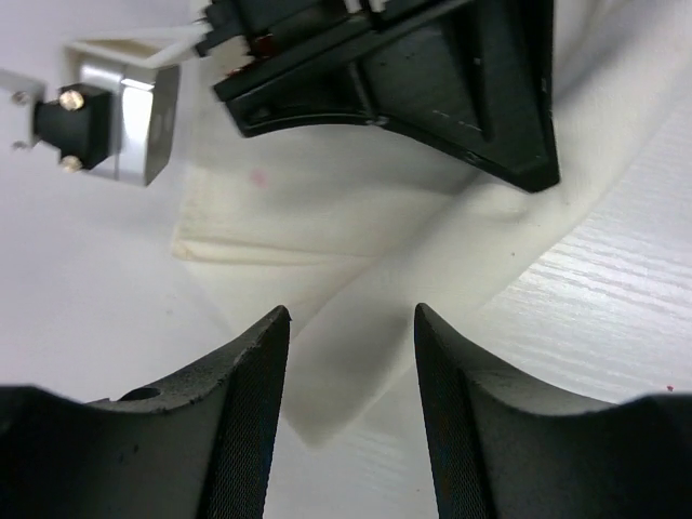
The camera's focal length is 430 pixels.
the surface at (136,378) camera distance: 21.6 cm.
the surface at (381,90) camera distance: 13.6 cm.
the surface at (328,403) camera distance: 18.9 cm.
the surface at (644,257) camera distance: 17.2 cm.
the surface at (281,354) camera distance: 13.3 cm.
the surface at (105,203) camera distance: 23.3 cm.
